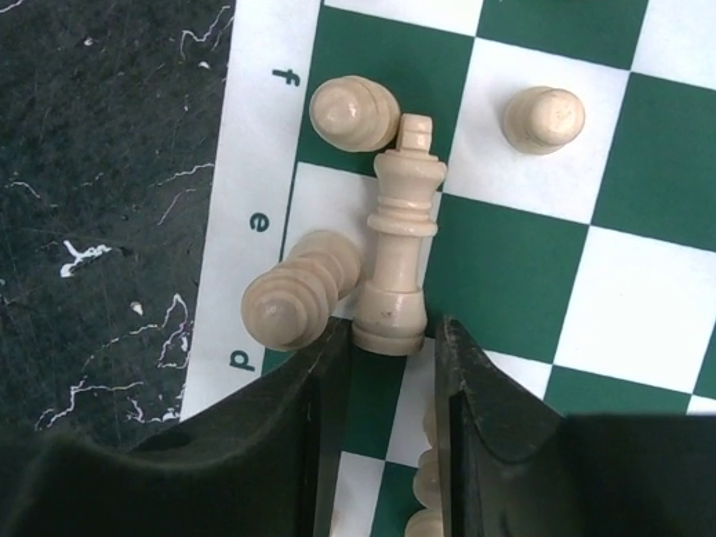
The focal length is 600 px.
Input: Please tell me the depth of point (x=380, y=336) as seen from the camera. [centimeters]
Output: 13.7 cm
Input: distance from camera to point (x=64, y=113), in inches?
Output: 6.2 in
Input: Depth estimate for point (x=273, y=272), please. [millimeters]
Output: 112 mm
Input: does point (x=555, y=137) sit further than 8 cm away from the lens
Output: yes
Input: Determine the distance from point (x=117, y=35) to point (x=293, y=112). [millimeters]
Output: 47 mm
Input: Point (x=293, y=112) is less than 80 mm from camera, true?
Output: no
